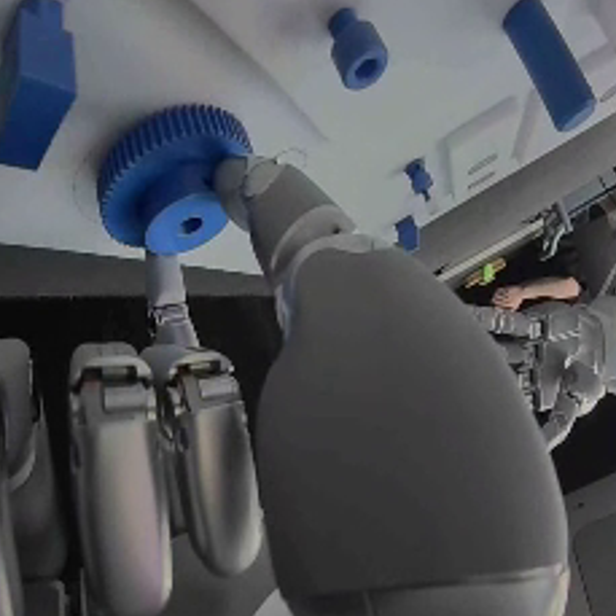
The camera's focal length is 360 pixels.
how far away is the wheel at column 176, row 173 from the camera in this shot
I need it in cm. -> Maybe 11.4 cm.
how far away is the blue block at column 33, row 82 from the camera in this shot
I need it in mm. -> About 47 mm.
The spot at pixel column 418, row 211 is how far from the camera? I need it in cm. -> The spot at pixel column 418, row 211 sits about 31.9 cm away.
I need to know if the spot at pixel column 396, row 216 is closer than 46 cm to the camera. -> Yes
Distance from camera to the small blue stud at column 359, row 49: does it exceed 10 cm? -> No
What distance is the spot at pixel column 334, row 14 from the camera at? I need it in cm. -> It's roughly 8.1 cm from the lens.
